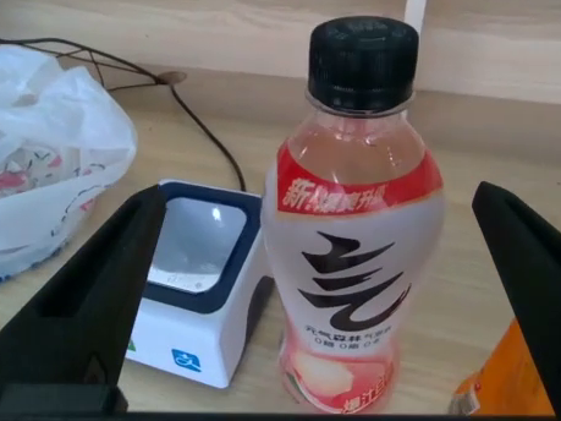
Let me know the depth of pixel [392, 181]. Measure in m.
About 0.103 meters
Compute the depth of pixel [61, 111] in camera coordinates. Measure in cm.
About 36.5 centimeters
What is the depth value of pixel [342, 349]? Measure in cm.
About 15.5 centimeters
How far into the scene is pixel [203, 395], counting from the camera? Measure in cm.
About 25.4 centimeters
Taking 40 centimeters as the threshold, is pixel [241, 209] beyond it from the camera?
No
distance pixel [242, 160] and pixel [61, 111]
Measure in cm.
About 17.5 centimeters
